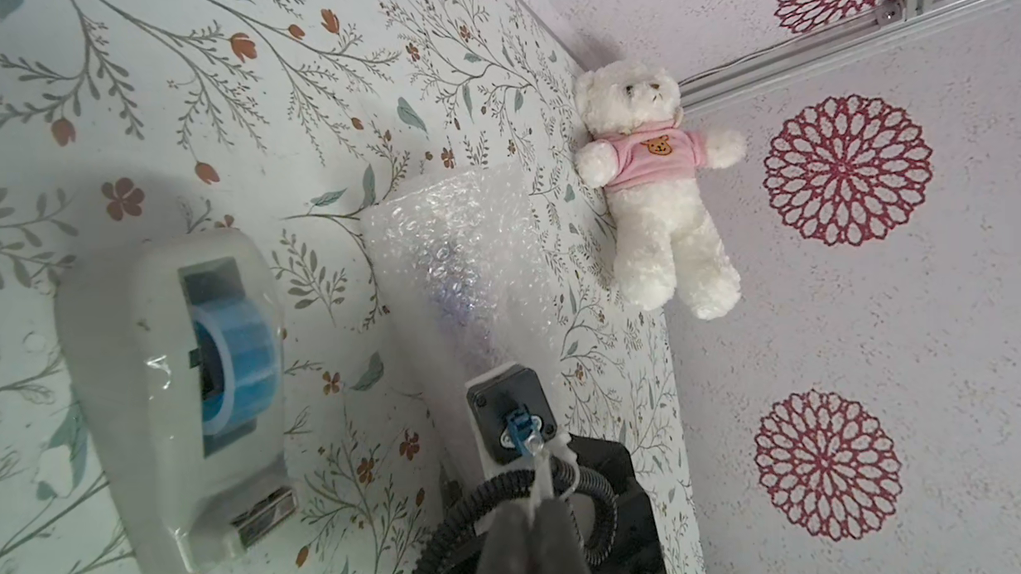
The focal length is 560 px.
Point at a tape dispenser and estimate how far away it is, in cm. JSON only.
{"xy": [185, 393], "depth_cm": 19.1}
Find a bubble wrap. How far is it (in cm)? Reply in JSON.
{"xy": [445, 228], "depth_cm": 35.3}
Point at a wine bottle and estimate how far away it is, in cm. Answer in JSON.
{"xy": [461, 295], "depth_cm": 34.7}
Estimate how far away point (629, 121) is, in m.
0.67
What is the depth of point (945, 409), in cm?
68.5
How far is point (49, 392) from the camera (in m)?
0.19
